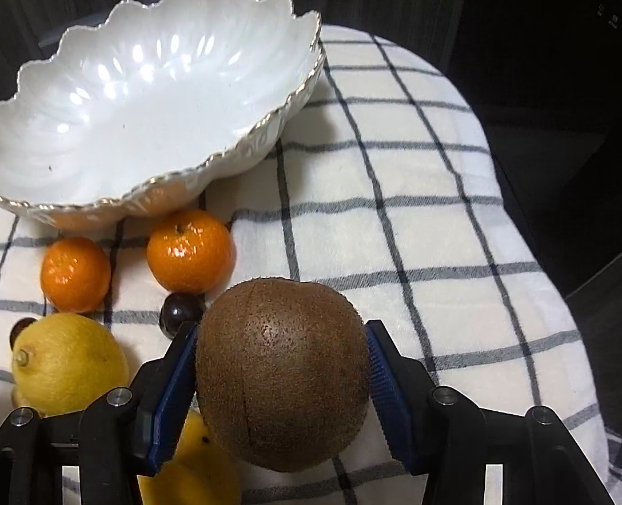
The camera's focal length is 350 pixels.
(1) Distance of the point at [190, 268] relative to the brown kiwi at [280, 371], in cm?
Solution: 10.0
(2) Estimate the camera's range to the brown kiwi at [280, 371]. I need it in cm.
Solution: 8.8
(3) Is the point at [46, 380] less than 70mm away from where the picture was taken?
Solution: Nope.
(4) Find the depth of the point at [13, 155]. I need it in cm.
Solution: 20.1
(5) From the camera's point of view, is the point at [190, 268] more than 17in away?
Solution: Nope.
